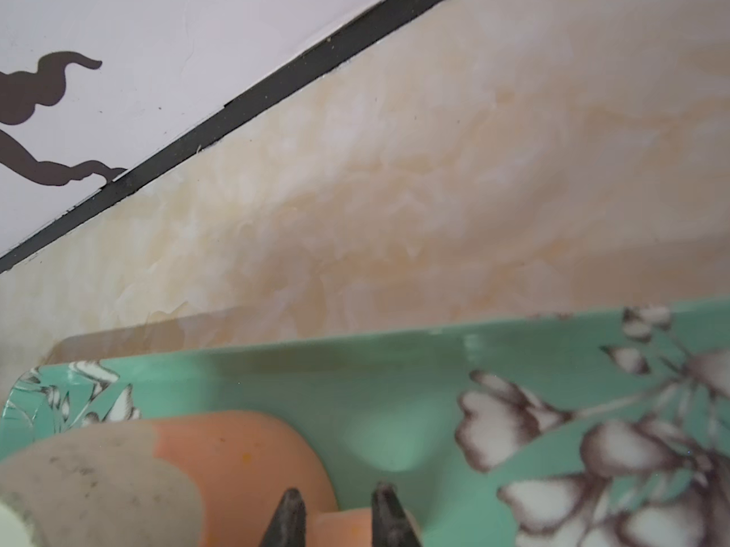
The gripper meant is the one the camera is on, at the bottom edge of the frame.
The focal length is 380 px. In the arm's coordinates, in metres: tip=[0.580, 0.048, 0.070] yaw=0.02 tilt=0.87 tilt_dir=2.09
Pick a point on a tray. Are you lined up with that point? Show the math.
Tray: pixel (641, 465)
Spot straight below the gripper: (407, 480)
Offset right in the picture: about 0.068 m
Offset up in the picture: about 0.010 m
Picture right, in the arm's axes = (cos(yaw), sin(yaw)) = (cos(0.02), sin(0.02)) = (1.000, 0.020)
Picture up, in the arm's axes = (-sin(yaw), cos(yaw)) = (-0.020, 1.000)
Move = offset right * picture right + offset up * picture up = 0.068 * (1.000, 0.020) + 0.010 * (-0.020, 1.000) = (0.068, 0.011) m
New position = tip + move = (0.580, 0.048) + (0.068, 0.011) = (0.648, 0.059) m
Distance to move = sqrt(0.068^2 + 0.011^2) = 0.069 m
Lined up (within 0.02 m)? 0.069 >= 0.02, so no
